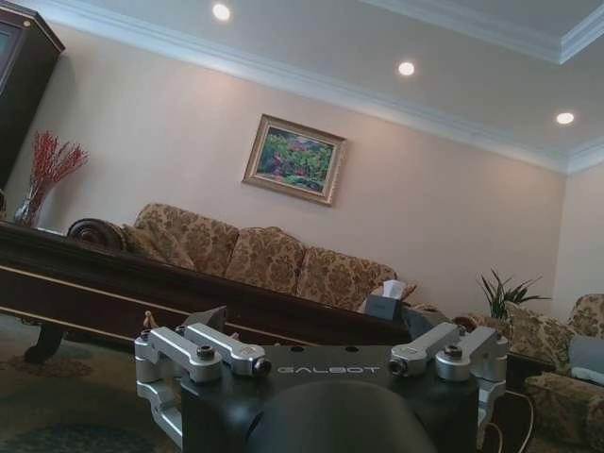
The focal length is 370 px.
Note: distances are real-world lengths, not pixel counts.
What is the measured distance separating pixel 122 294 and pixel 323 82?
2890mm

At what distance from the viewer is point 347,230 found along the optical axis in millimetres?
3112

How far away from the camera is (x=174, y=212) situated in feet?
8.888

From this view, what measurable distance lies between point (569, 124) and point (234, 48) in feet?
9.604

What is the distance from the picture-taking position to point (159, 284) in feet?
2.909

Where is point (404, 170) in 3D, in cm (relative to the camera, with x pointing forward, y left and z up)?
(326.4, -95.5, 53.2)

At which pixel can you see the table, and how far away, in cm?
[142,282], 88.2 cm

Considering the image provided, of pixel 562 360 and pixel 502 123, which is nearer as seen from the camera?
pixel 562 360

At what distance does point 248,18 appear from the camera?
279.8 cm

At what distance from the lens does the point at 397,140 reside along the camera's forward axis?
330.7cm

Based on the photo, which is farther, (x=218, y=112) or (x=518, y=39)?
(x=218, y=112)

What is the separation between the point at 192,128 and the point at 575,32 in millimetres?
2809

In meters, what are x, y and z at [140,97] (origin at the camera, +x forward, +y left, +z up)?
(3.083, 1.314, 1.117)

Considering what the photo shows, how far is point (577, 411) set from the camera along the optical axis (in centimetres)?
121.3

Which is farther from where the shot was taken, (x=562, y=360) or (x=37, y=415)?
(x=562, y=360)

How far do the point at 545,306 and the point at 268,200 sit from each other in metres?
2.598

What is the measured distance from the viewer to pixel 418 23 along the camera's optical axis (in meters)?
2.447

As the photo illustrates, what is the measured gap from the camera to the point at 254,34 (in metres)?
2.961
